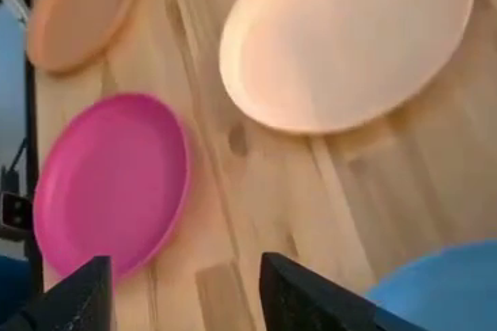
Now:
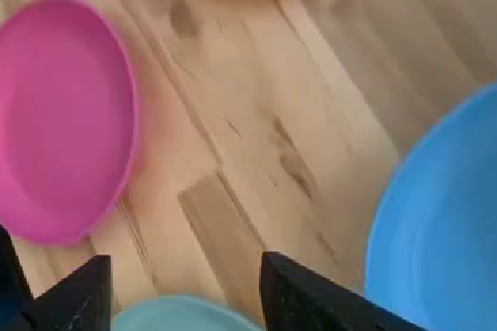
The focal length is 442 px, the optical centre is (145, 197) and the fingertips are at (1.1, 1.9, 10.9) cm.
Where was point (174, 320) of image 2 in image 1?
out of view
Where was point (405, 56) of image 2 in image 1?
[395, 211]
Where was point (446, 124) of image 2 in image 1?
[409, 264]
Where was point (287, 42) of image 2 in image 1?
[311, 180]
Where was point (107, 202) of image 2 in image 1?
[139, 260]
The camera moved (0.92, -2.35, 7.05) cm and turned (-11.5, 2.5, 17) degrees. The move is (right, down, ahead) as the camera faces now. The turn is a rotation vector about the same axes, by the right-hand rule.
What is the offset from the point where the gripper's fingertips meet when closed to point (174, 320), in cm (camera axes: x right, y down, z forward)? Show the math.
Same point in image 1: out of view, so can't triangulate
Depth by eye ~ 30.9 cm
Right of the camera = (x - centre x) * depth / focal length = (174 - 145) * 30.9 / 442 = 2.0 cm
Down from the camera = (y - centre y) * depth / focal length = (320 - 197) * 30.9 / 442 = 8.6 cm
Offset = (right, down, depth) - fingertips = (2.0, 8.6, 30.9) - (1.1, 1.9, 10.9) = (0.9, 6.7, 20.0) cm
Would closing now pinch that exact spot? no
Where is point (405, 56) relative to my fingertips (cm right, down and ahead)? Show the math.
Same point in image 1: (395, 211)
Lens distortion: small
With the camera's turn undone = (395, 211) rotated by (11.5, -2.5, -17) degrees = (357, 51)
Shift in x = 357 - 405 = -48 px
Pixels from centre = 357 - 145 = 212 px
Depth = (focal length * move right - pixels from centre * move ahead) / shift = (442 * 0.92 - 212 * 7.05) / (-48) = (406.64 - 1494.6) / (-48) = -1087.96 / (-48) = 22.7 cm
Right of the camera ~ 13.5 cm
Down from the camera ~ -7.4 cm
Offset = (right, down, depth) - fingertips = (13.5, -7.4, 22.7) - (1.1, 1.9, 10.9) = (12.4, -9.3, 11.8) cm
Would closing now pinch that exact spot? no
